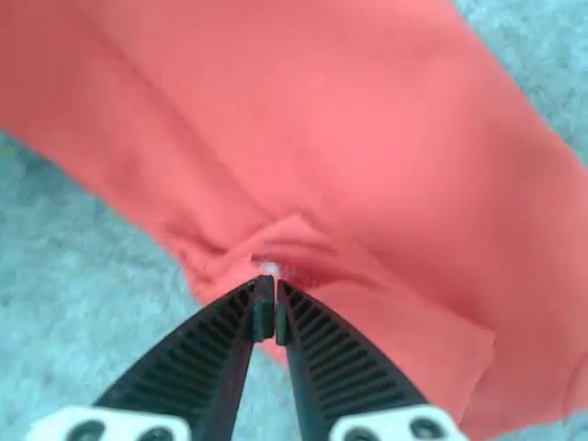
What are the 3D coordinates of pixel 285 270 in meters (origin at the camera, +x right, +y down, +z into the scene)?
(-0.007, 0.019, 0.159)

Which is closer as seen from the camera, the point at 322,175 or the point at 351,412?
the point at 351,412

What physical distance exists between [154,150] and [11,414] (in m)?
0.132

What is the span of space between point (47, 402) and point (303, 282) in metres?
0.121

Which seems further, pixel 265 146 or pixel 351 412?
pixel 265 146

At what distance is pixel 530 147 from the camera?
0.168m

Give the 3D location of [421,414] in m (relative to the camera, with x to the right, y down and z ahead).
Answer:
(0.022, 0.035, 0.076)

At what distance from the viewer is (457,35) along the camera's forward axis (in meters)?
0.156

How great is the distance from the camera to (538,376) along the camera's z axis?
192 mm

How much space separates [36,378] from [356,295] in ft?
0.447

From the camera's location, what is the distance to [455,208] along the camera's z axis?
0.171m

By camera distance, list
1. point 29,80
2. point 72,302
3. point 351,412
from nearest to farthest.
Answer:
point 351,412 → point 29,80 → point 72,302

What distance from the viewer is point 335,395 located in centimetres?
8.5

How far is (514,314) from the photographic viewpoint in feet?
0.603

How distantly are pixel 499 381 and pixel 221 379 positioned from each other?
15.3cm

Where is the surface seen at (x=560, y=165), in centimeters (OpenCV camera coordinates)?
(10.6, -2.3, 17.1)

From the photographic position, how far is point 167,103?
152 millimetres

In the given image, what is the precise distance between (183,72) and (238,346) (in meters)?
0.101

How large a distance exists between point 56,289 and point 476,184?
173 mm

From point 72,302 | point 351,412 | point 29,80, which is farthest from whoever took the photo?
point 72,302

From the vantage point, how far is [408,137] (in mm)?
163

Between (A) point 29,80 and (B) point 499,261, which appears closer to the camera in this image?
(A) point 29,80

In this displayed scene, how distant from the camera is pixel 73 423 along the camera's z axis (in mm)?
70
